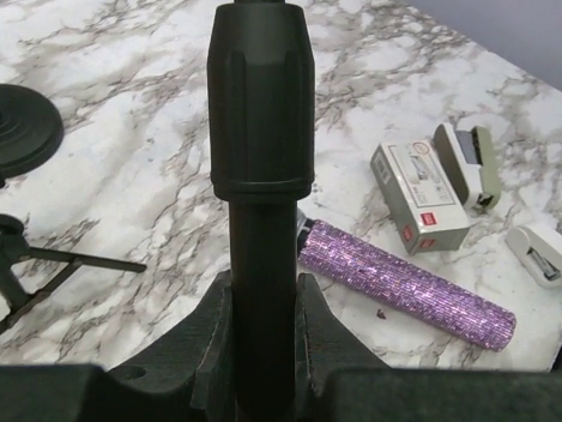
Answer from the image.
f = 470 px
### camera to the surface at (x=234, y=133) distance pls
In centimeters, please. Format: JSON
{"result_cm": 9.9}

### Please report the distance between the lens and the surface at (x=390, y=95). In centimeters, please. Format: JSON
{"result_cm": 56.8}

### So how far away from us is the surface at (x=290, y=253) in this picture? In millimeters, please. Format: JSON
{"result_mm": 111}

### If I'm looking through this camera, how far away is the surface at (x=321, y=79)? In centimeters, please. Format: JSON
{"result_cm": 56.7}

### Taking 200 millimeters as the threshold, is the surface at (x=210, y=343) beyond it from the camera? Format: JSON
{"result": false}

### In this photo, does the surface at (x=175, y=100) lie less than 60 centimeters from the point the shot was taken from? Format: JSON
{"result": true}

